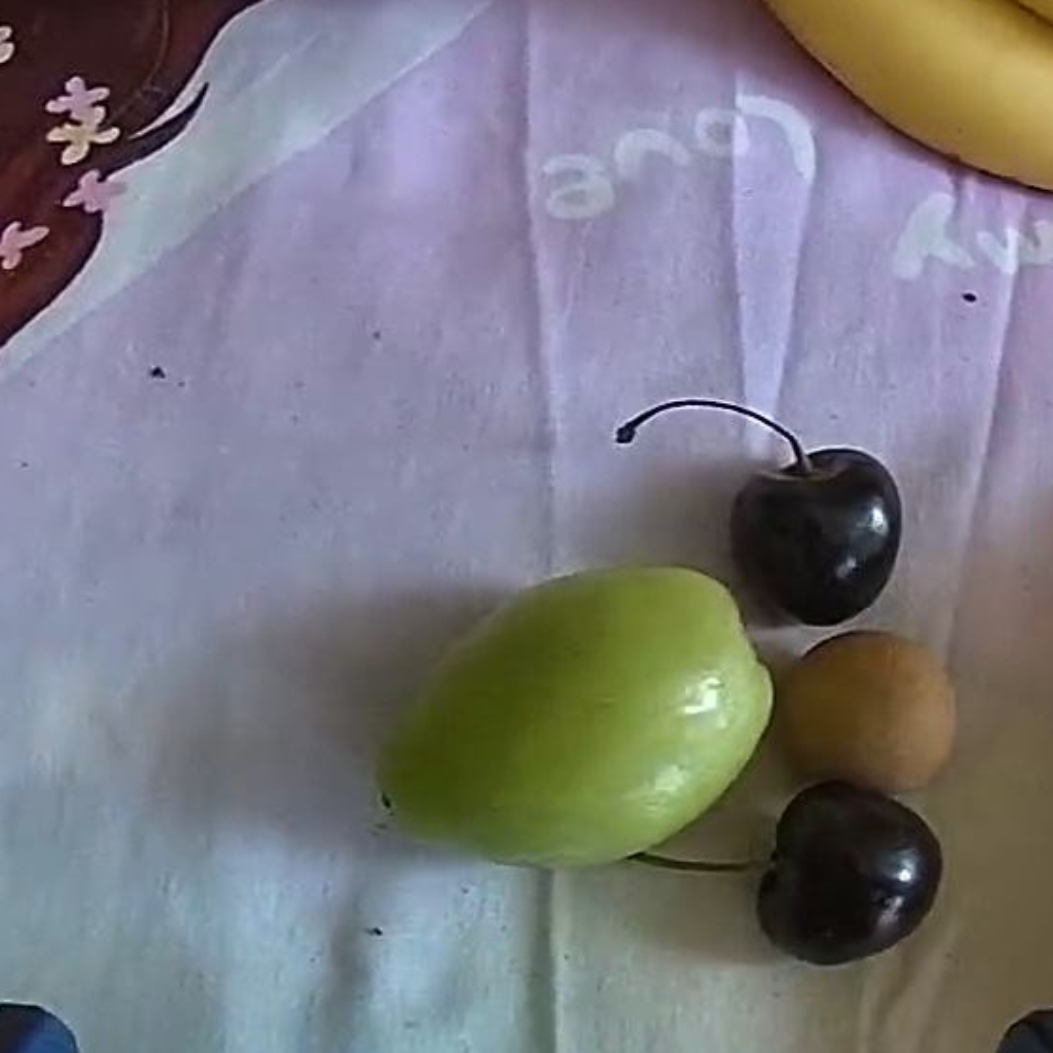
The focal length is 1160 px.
The true width of the green fruit at column 612, row 699 is 3.8 centimetres.
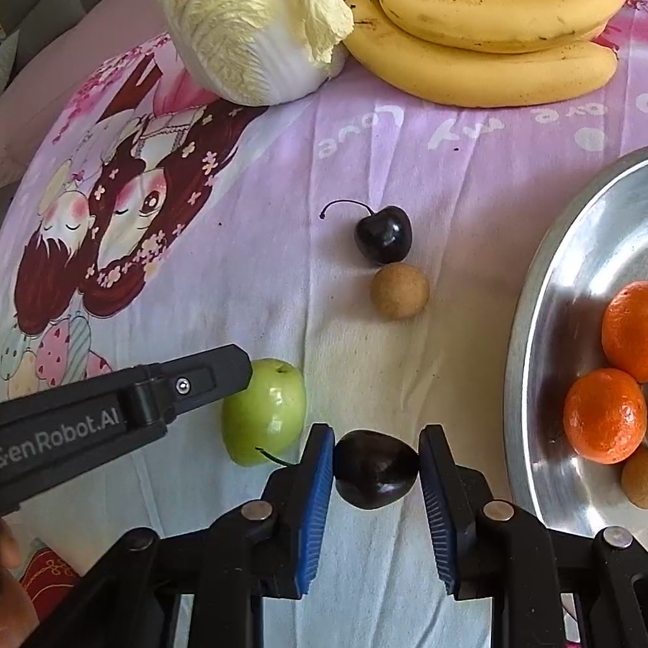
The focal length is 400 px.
The true width of the tan round fruit at column 398, row 287 is 2.6 centimetres.
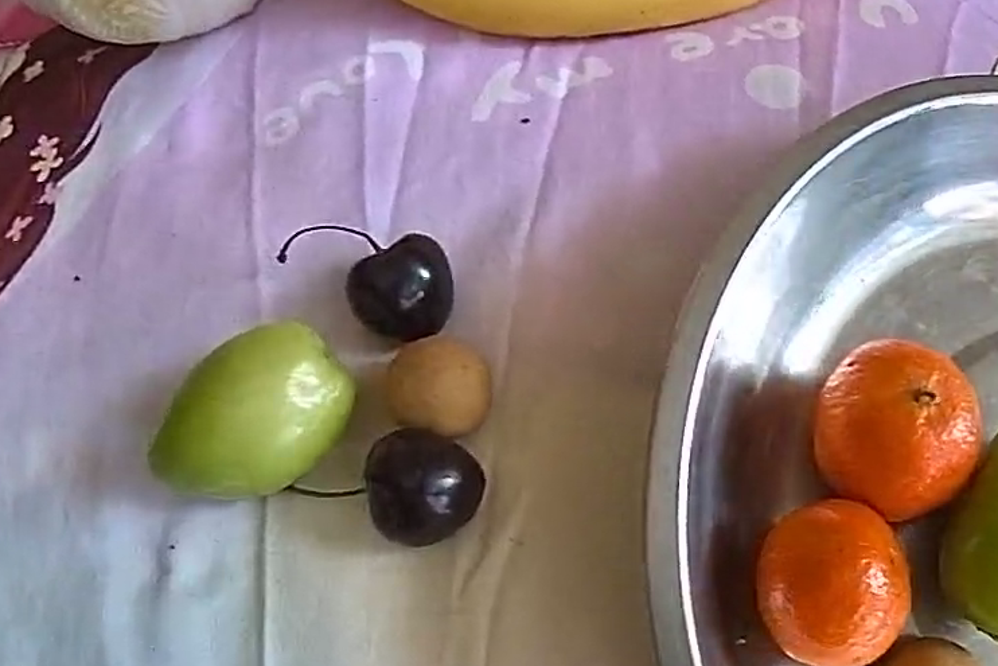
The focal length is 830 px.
The true width of the small tan round fruit at column 436, row 378 is 2.6 centimetres.
